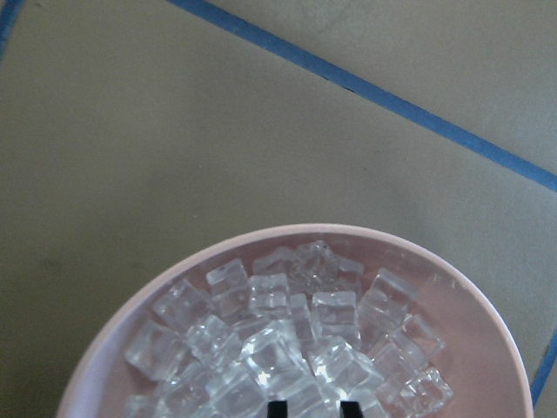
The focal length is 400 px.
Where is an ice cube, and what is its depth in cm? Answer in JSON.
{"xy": [157, 350], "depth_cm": 19.8}
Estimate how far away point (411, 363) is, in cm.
21.4
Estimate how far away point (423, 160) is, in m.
0.263
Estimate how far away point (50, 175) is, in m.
0.232
